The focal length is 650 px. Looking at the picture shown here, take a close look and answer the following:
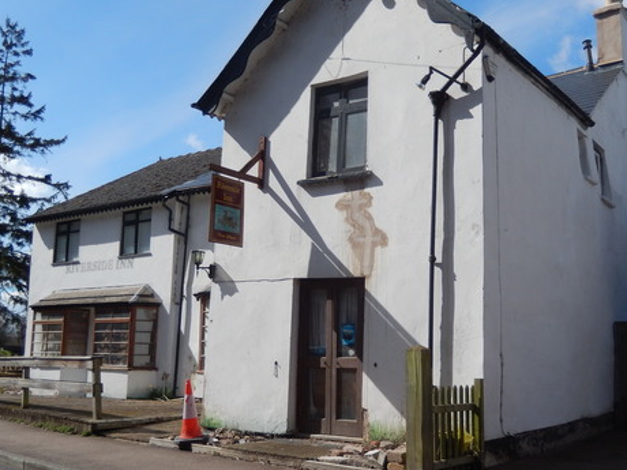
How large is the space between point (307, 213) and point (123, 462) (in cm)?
445

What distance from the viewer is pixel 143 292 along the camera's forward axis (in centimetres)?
1933

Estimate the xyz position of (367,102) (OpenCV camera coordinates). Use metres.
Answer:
(0.84, -2.07, 10.18)

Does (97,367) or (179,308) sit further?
(179,308)

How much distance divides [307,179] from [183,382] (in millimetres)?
10065

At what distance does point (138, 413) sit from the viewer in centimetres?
1377

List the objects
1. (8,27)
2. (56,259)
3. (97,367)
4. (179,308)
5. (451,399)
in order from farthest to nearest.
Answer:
(8,27) > (56,259) > (179,308) > (97,367) > (451,399)

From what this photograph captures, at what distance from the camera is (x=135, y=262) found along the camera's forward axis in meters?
20.3

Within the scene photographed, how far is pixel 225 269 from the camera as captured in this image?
11.1 m

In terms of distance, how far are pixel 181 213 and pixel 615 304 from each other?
1204cm

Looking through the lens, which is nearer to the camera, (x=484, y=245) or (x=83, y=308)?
(x=484, y=245)

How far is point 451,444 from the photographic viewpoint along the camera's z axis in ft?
25.1

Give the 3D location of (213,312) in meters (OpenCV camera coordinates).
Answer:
(-1.70, 1.33, 11.18)

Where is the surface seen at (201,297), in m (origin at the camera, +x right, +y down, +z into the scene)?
(-3.12, 1.74, 18.25)

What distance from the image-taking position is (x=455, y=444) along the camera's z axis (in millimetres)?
7756

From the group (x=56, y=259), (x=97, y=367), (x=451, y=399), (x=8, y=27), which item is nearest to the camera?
(x=451, y=399)

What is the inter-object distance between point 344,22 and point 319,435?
21.3 ft

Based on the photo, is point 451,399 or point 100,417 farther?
point 100,417

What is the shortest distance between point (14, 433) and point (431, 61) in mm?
9361

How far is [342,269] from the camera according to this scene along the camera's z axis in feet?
32.0

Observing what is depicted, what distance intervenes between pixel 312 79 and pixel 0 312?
87.3ft

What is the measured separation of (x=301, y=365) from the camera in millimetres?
10004

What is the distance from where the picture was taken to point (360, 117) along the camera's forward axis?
1032cm
